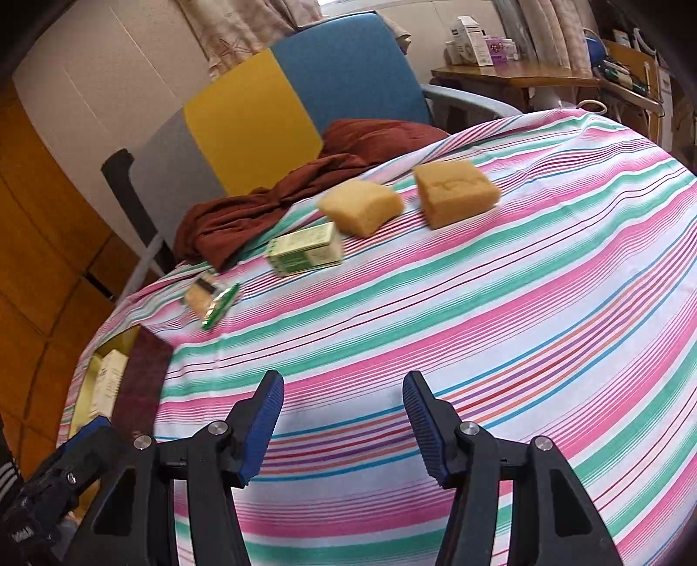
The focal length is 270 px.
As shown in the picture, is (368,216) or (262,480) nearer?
(262,480)

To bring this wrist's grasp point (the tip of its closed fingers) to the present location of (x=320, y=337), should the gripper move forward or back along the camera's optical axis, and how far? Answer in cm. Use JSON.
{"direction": "forward", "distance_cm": 7.3}

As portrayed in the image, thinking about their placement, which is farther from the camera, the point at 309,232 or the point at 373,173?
the point at 373,173

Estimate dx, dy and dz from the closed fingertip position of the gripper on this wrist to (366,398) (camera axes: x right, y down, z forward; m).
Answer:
(0.014, 0.022, 0.028)

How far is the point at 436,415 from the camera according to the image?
0.083 metres

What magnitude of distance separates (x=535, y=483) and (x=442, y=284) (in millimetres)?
155

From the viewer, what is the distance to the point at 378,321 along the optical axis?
19.0 centimetres

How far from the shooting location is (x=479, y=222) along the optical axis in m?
0.207

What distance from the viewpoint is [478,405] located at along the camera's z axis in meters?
0.126

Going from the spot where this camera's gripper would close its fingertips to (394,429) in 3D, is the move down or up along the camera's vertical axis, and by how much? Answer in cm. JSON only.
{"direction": "down", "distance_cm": 3.5}

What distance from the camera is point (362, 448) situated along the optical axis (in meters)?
0.137

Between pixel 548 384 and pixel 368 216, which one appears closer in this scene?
pixel 548 384

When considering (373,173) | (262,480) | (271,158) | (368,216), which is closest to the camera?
(262,480)

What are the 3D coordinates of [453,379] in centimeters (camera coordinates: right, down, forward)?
(6.4, 4.4, 14.2)

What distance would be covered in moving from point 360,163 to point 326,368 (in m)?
0.277

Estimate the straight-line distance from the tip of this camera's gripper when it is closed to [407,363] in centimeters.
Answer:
5.1

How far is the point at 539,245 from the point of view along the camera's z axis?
6.51 inches

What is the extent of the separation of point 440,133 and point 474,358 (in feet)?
1.759

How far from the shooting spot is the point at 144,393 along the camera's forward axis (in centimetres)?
21.5

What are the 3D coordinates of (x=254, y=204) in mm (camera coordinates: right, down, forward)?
(-128, -145, 356)

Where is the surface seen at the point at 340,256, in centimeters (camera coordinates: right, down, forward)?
(-0.2, -4.4, 24.5)

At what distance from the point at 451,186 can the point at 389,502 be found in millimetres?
238

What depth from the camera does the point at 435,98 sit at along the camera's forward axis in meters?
0.586

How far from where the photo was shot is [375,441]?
0.449 feet

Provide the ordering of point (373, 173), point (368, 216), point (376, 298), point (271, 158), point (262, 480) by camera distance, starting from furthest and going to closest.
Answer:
point (271, 158)
point (373, 173)
point (368, 216)
point (376, 298)
point (262, 480)

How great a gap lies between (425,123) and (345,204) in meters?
0.717

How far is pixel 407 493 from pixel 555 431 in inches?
3.33
